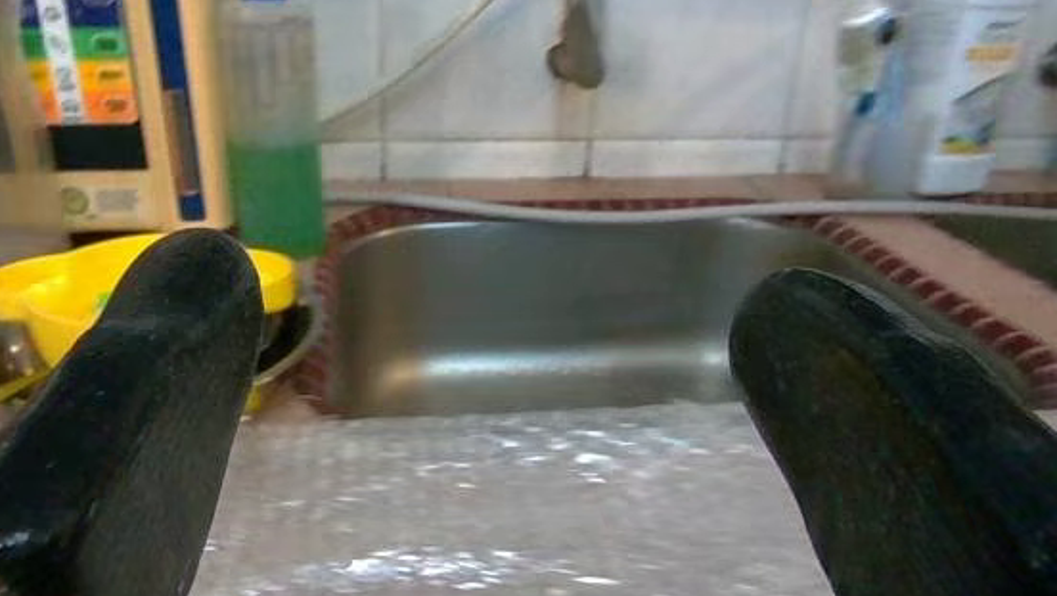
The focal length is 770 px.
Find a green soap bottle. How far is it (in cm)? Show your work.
Location: (276, 110)
Endpoints: (230, 102), (316, 97)
Size in pixels = √((316 - 230)² + (102 - 97)²) = 86 px
True size ≈ 5.6 cm
Distance = focal length × true size / size in pixels = 770 × 5.6 / 86 = 50.1 cm
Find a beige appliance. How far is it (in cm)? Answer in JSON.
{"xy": [79, 12], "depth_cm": 46.8}
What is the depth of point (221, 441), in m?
0.088
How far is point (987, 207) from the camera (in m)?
0.650
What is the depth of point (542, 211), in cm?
64.5
